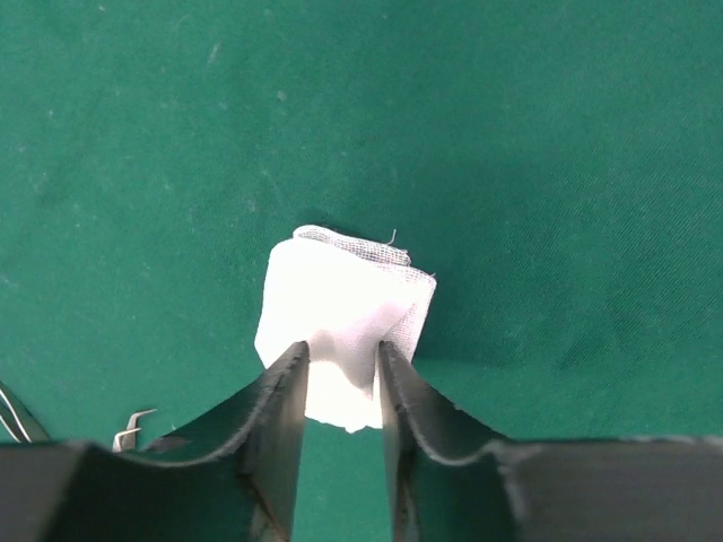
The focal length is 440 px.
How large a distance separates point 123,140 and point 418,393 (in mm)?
118

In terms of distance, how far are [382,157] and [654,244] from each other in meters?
0.077

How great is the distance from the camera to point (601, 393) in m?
0.142

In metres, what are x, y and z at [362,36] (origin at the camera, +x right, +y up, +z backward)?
(-0.002, 0.059, -0.109)

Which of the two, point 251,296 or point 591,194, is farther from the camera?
point 251,296

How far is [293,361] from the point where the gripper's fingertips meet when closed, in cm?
3.1

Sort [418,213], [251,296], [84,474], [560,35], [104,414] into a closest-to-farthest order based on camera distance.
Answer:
[84,474]
[560,35]
[418,213]
[251,296]
[104,414]

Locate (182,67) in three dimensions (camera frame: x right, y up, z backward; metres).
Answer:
(-0.052, 0.058, -0.122)

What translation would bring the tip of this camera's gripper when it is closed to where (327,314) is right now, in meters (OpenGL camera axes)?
(-0.005, 0.011, 0.005)

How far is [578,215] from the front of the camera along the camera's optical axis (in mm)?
118

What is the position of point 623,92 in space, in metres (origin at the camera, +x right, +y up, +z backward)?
(0.060, 0.043, -0.103)

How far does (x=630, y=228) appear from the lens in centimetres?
11.7

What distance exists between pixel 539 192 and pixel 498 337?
0.048m

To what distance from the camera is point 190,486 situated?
0.045m

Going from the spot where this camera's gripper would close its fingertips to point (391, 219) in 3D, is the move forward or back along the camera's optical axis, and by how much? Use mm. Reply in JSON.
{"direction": "back", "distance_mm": 18}

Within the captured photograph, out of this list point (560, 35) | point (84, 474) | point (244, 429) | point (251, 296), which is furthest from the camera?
point (251, 296)

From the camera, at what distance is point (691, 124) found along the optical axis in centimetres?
10.3

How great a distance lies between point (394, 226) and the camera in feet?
0.429

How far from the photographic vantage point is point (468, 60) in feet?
0.349

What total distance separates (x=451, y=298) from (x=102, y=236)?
125 millimetres

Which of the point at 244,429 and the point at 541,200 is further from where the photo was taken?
the point at 541,200

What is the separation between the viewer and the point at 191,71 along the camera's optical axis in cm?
12.2

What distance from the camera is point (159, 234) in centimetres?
15.0

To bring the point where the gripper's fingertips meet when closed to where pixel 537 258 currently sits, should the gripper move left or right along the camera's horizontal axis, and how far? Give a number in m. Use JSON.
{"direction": "right", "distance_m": 0.056}

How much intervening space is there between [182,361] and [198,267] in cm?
4.8

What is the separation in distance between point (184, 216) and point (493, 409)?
0.124 m

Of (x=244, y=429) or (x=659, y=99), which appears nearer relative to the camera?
(x=244, y=429)
